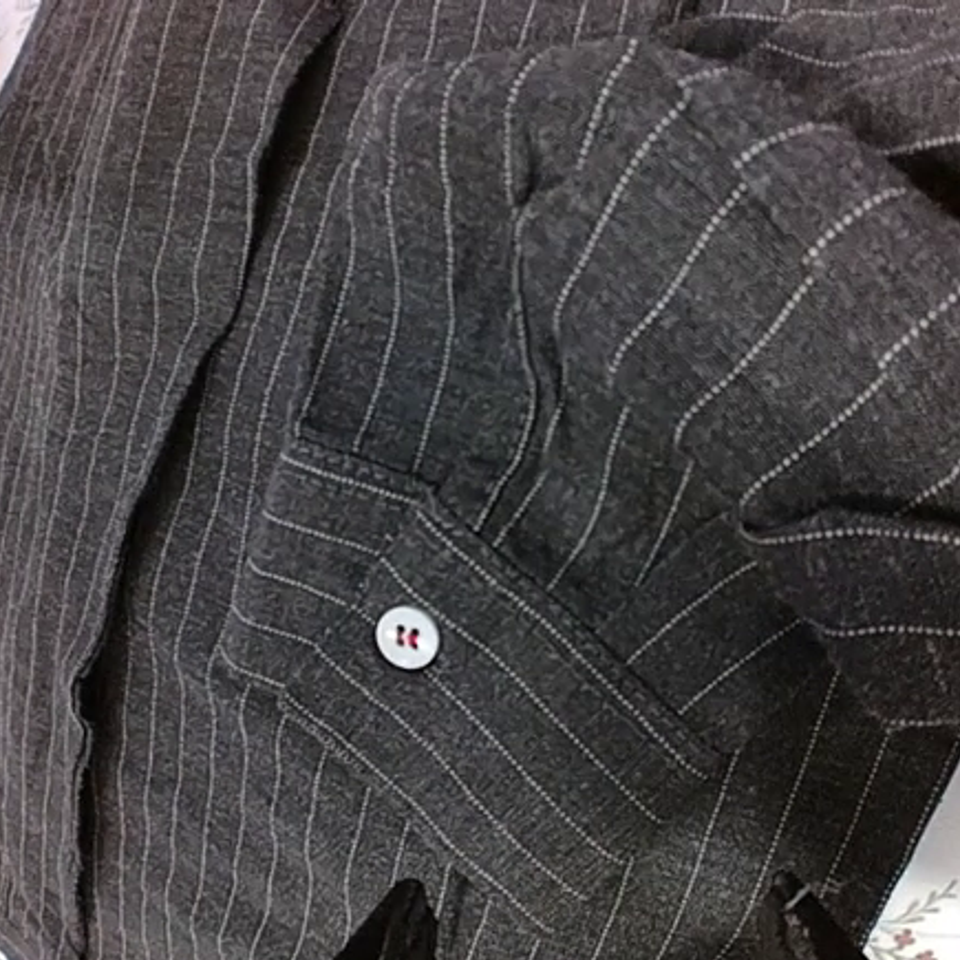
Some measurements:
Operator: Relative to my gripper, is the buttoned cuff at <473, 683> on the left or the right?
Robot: left
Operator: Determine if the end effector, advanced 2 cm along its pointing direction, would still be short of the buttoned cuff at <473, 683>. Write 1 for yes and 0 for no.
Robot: 1
